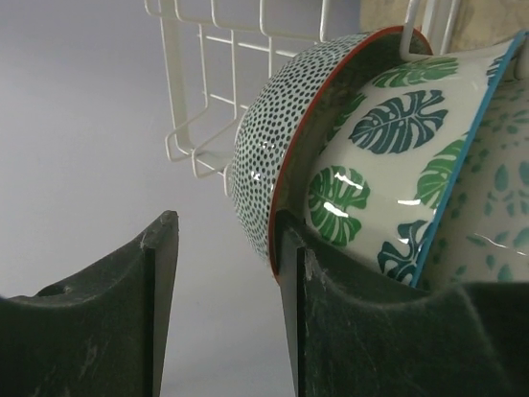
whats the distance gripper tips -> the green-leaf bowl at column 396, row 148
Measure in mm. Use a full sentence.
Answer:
From the fingertips, the distance to the green-leaf bowl at column 396, row 148 comes to 73 mm.
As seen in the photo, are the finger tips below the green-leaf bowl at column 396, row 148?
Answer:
Yes.
